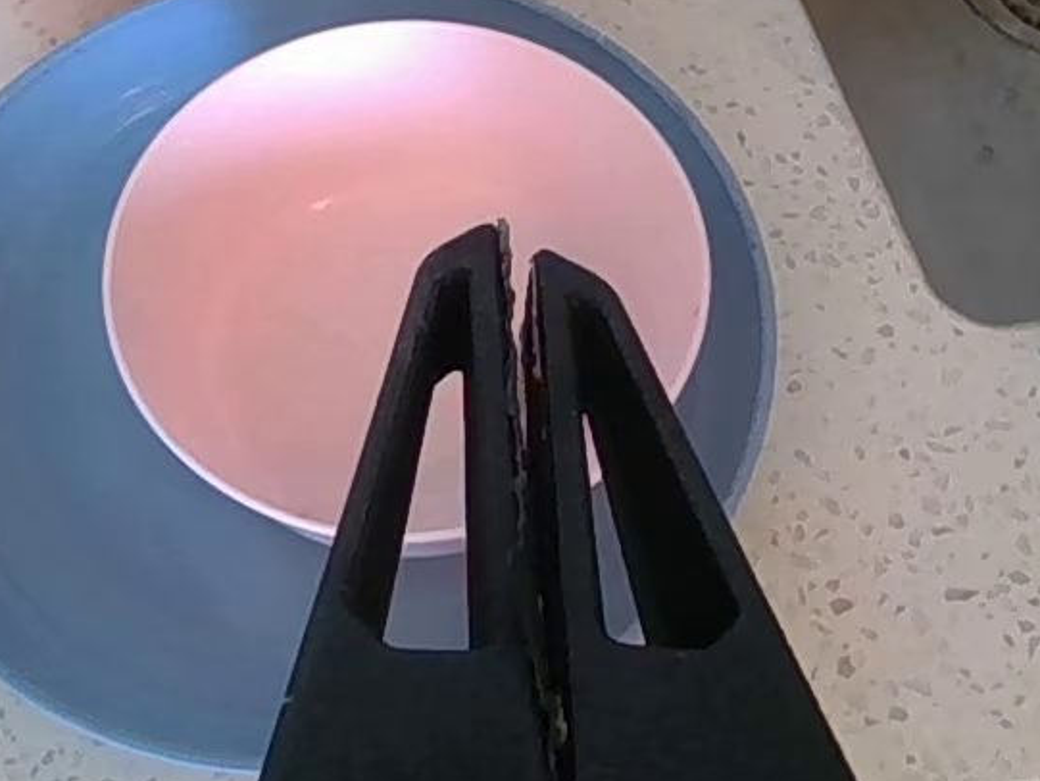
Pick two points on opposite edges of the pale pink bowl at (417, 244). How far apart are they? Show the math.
Real size ≈ 11.9 cm
Edge pixels: (118, 369), (663, 142)
Size in pixels = √((663 - 118)² + (369 - 142)²) = 590 px
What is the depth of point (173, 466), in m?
0.278
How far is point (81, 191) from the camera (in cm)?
30.6
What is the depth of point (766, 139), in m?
0.317
